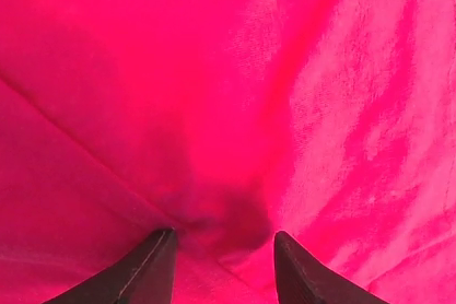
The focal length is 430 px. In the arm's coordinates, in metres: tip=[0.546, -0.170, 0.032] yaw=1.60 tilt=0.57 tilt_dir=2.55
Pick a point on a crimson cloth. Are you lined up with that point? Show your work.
Crimson cloth: pixel (320, 84)
Going straight down, the gripper lands at: (219, 237)
Offset right in the picture ~ 0.035 m
Offset up in the picture ~ 0.051 m
Picture right, in the arm's axes = (cos(yaw), sin(yaw)) = (cos(1.60), sin(1.60)) = (-0.029, 1.000)
Picture up, in the arm's axes = (-sin(yaw), cos(yaw)) = (-1.000, -0.029)
Move = offset right * picture right + offset up * picture up = 0.035 * (-0.029, 1.000) + 0.051 * (-1.000, -0.029) = (-0.052, 0.034) m
New position = tip + move = (0.546, -0.170) + (-0.052, 0.034) = (0.494, -0.136) m
Length of the move = sqrt((-0.052)**2 + 0.034**2) = 0.062 m
Lined up (within 0.02 m)? 0.062 >= 0.02, so no
